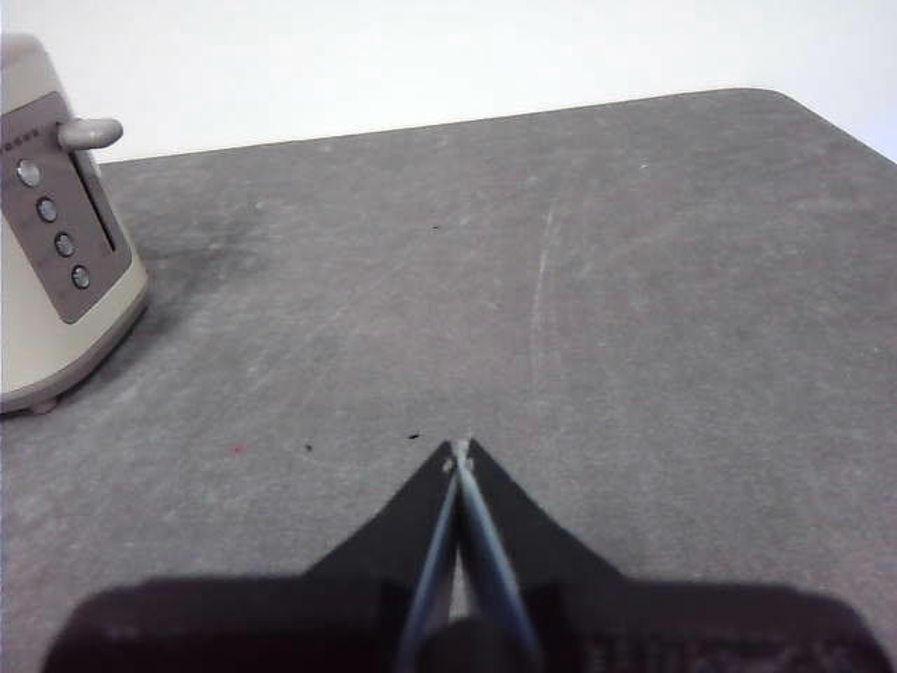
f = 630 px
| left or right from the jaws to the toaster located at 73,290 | left |
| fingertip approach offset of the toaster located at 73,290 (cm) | 23.8 |
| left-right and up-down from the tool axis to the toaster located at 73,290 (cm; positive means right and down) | -21.7, 3.4 |
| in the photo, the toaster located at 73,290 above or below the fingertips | above |
